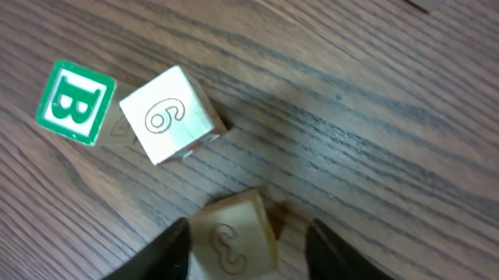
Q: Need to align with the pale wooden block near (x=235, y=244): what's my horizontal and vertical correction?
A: left 4mm, down 5mm
